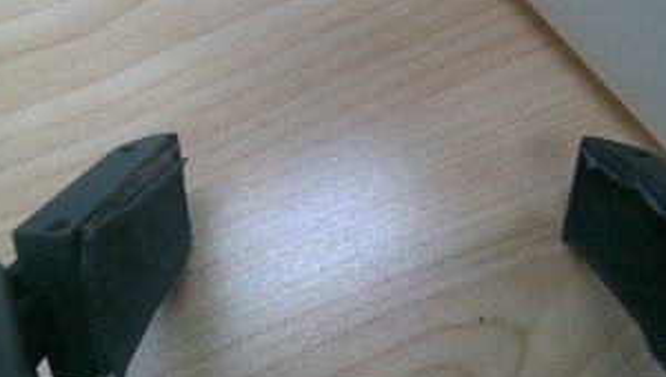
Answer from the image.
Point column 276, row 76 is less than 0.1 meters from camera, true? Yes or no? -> no
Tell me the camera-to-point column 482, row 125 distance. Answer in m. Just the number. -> 0.124
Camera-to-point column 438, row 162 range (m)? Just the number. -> 0.120
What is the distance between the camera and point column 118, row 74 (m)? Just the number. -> 0.129
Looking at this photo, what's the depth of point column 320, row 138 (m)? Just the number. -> 0.122
